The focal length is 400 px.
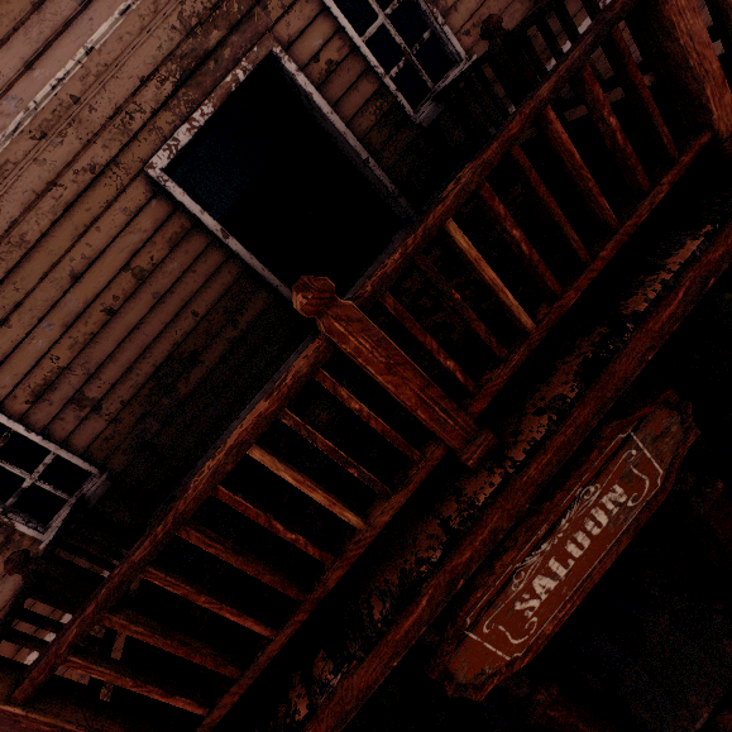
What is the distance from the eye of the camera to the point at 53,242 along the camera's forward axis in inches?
145

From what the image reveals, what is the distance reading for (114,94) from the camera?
3616mm

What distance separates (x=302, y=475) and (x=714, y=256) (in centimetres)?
209

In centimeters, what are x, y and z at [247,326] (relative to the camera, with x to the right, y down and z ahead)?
(-131, -42, 441)

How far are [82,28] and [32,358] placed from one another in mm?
2948

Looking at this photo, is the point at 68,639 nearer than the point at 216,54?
Yes

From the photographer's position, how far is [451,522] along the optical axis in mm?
1728

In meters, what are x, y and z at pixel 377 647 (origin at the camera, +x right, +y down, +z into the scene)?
(0.05, 1.22, 1.72)

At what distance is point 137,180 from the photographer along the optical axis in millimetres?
3814

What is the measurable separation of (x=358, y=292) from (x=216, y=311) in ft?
10.3

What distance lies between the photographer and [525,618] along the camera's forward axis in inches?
78.9

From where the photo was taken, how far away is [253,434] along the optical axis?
4.89 ft

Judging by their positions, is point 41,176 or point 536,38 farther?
point 536,38

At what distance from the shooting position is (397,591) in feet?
5.60

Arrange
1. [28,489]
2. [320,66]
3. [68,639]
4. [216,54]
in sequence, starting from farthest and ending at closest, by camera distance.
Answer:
[28,489] > [320,66] > [216,54] > [68,639]

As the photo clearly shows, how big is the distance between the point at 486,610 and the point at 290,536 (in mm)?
1016

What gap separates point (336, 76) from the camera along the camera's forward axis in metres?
4.23

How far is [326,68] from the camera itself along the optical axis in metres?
4.17

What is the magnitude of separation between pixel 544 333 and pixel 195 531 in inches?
66.2

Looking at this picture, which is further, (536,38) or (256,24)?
(536,38)

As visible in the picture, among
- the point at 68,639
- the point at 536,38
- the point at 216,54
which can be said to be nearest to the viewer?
the point at 68,639

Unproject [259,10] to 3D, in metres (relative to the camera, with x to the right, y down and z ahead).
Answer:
(-1.01, -3.36, 3.88)

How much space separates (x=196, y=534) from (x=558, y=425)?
154cm
